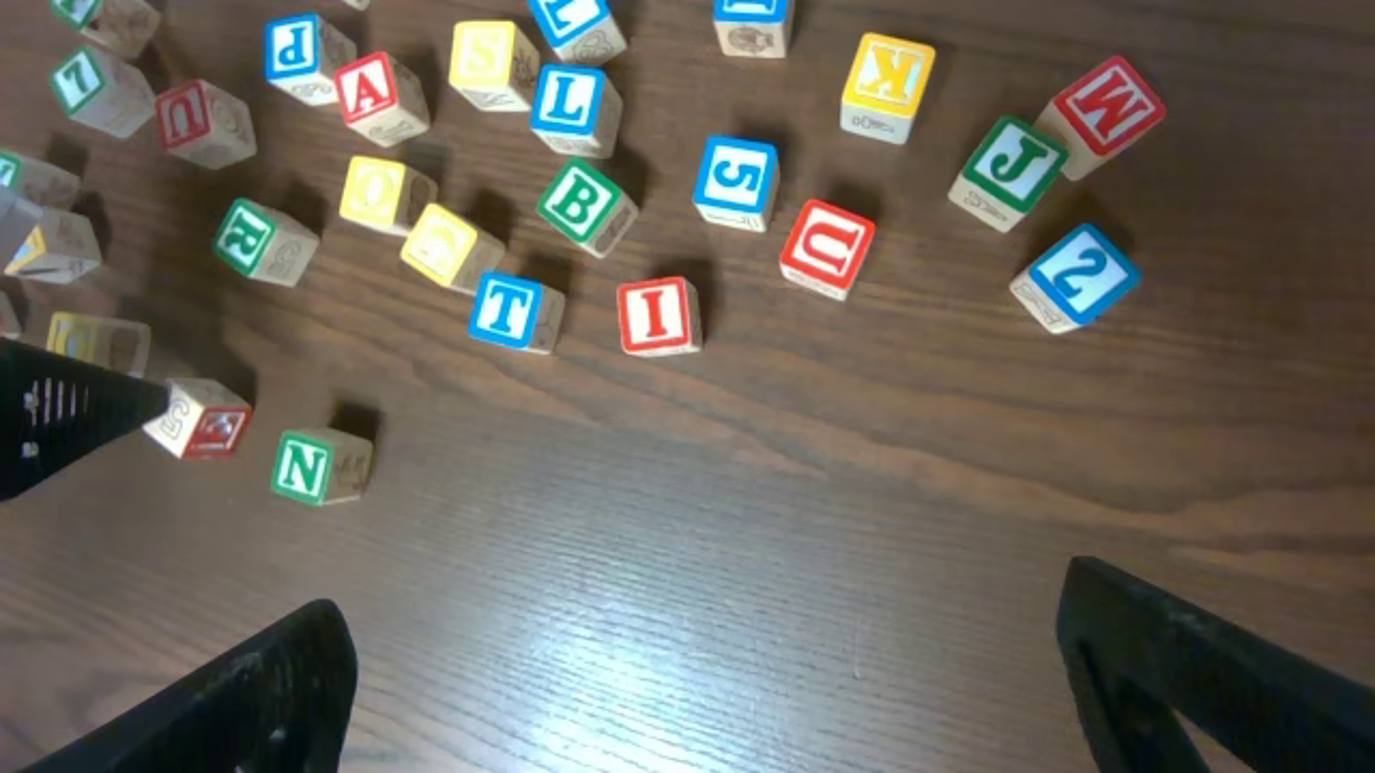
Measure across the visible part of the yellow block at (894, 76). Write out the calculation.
Physical span ≈ 3.0 cm
Edge pixels: (853, 66), (926, 84)
Apparent span = √((926 − 853)² + (84 − 66)²) = 75 px
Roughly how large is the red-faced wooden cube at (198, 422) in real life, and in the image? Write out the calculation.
Physical span ≈ 4.1 cm
Edge pixels: (180, 455), (220, 384)
Apparent span = √((220 − 180)² + (455 − 384)²) = 81 px
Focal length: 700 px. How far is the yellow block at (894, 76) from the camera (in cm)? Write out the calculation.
Depth = focal length × physical span / apparent span = 700 × 3.0 / 75 = 28.0 cm
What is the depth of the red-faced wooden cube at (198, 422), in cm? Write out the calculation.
Depth = focal length × physical span / apparent span = 700 × 4.1 / 81 = 35.4 cm
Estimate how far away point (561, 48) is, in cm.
31.0
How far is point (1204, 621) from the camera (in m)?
0.07
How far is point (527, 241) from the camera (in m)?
0.34
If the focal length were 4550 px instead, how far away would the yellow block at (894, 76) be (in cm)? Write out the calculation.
Depth = focal length × physical span / apparent span = 4550 × 3.0 / 75 = 182.0 cm
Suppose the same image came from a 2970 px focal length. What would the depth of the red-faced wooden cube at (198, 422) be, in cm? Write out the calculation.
Depth = focal length × physical span / apparent span = 2970 × 4.1 / 81 = 150.3 cm
